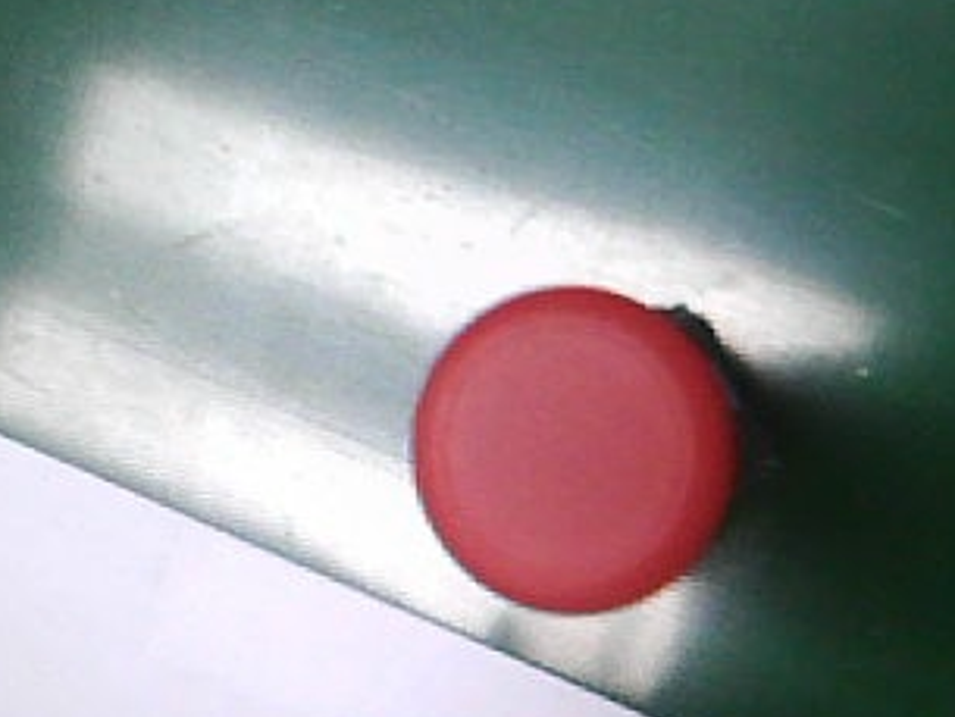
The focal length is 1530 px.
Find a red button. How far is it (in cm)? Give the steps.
Location: (571, 417)
Edge pixels: (414, 450), (737, 450)
Size in pixels = 737 - 414 = 323 px
True size ≈ 3.3 cm
Depth = focal length × true size / size in pixels = 1530 × 3.3 / 323 = 15.6 cm
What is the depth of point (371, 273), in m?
0.26
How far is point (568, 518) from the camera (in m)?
0.15
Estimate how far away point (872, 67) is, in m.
0.24
